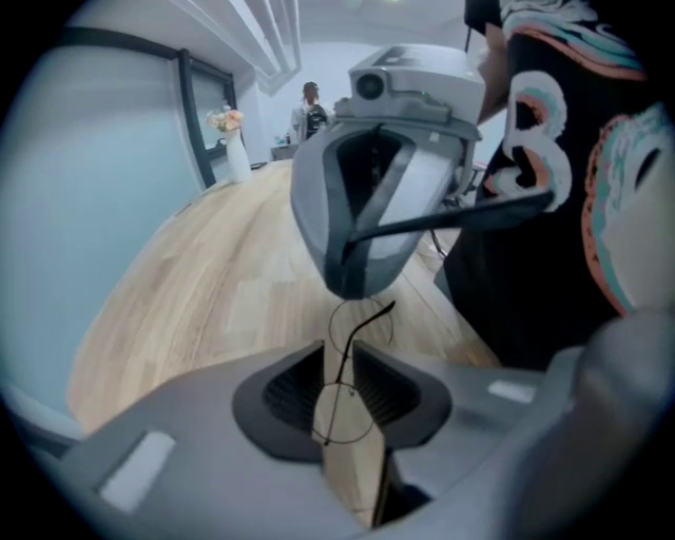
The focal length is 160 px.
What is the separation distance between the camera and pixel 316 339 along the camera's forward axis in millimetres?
163

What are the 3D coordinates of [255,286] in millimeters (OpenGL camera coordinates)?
(-122, -30, -216)

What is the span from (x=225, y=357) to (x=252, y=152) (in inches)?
105.04

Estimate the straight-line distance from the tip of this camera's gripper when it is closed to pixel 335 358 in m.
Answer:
0.06

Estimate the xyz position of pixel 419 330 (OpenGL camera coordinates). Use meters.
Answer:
(0.092, -0.075, -0.163)

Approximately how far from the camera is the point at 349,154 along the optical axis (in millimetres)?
105

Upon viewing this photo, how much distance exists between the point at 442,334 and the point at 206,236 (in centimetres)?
50.4

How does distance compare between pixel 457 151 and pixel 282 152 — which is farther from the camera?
pixel 282 152

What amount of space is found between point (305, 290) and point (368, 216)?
0.544ft

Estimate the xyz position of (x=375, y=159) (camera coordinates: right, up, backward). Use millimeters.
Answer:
(30, 87, -114)

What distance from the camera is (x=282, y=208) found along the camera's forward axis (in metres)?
0.41

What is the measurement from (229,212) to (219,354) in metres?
0.43

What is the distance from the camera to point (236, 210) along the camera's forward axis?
422 millimetres

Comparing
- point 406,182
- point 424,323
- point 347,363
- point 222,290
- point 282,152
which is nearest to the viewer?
point 406,182

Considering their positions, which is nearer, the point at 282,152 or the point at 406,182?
the point at 406,182

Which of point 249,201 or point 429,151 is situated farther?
point 249,201

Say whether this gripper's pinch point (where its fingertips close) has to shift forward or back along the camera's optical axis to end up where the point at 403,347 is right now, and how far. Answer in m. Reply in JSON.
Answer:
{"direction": "forward", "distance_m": 0.041}

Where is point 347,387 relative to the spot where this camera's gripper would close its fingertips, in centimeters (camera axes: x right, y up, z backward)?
(0.0, -6.2, -1.9)

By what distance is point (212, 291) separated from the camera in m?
0.21

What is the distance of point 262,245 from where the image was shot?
288 mm

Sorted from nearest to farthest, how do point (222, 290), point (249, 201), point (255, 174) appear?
1. point (222, 290)
2. point (249, 201)
3. point (255, 174)

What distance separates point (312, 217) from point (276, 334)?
0.15 m

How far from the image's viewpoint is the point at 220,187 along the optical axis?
66.1cm

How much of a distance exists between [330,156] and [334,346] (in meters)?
0.17

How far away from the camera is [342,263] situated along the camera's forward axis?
67 millimetres

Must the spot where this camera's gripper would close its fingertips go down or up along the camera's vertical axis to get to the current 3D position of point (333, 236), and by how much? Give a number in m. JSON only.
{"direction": "up", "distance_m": 0.066}

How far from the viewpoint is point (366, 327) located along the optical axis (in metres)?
0.17
